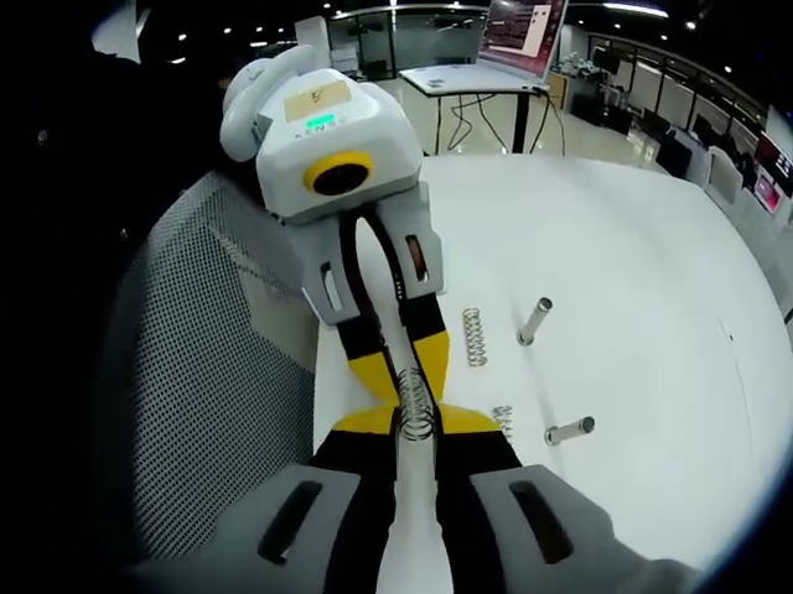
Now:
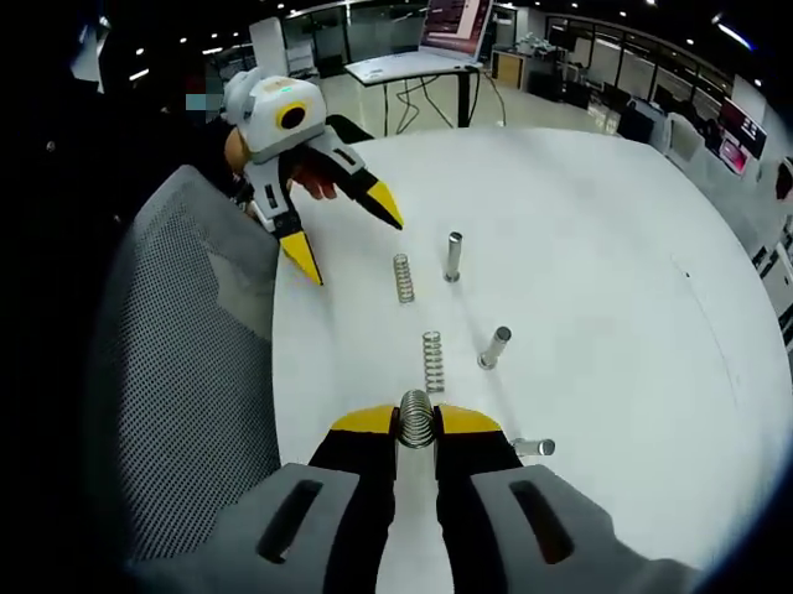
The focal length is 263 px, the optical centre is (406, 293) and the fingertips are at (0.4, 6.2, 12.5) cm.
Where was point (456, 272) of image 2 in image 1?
[531, 336]
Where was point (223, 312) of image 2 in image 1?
[258, 335]
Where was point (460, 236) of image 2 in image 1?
[550, 305]
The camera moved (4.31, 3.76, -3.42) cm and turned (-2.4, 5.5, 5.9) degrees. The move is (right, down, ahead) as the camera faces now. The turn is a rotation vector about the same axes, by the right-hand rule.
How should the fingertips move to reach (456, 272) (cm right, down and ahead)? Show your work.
In image 1: (531, 336)
Lens distortion: too large to triangulate
Estimated depth ≈ 25.4 cm
Right of the camera ≈ 5.0 cm
Down from the camera ≈ -2.0 cm
From the fingertips = (right, down, depth) - fingertips = (5.0, -2.0, 25.4) - (0.4, 6.2, 12.5) = (4.6, -8.2, 12.9) cm
Between the fingers? no
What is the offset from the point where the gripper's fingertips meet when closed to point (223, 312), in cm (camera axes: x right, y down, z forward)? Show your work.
In image 1: (258, 335)
Lens distortion: too large to triangulate
Estimated depth ≈ 22.6 cm
Right of the camera ≈ -19.1 cm
Down from the camera ≈ 2.0 cm
From the fingertips = (right, down, depth) - fingertips = (-19.1, 2.0, 22.6) - (0.4, 6.2, 12.5) = (-19.5, -4.2, 10.1) cm
Between the fingers? no
